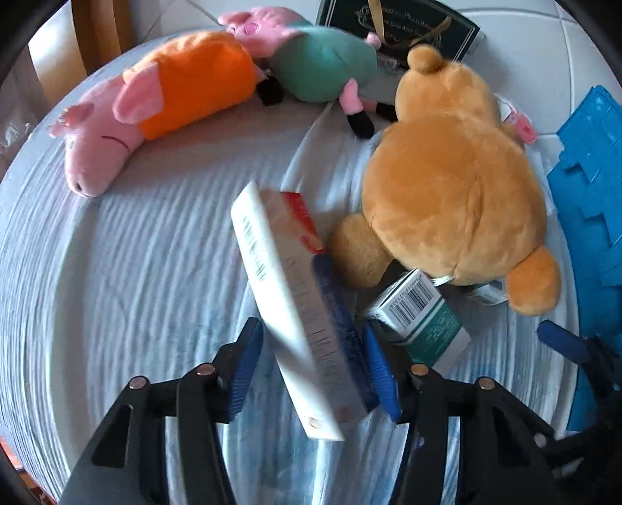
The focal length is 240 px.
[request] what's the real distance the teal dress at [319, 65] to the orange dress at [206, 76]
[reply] Close to 10.1 cm.
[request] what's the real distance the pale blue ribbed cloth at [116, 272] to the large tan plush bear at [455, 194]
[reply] Close to 19.9 cm.
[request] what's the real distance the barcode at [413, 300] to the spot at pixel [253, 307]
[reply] Close to 8.7 cm.
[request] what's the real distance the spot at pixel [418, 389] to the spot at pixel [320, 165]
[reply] Close to 16.4 cm.
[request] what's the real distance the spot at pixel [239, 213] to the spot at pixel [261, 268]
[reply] Close to 3.5 cm.
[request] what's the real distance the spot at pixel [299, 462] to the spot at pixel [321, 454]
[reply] Close to 1.4 cm.
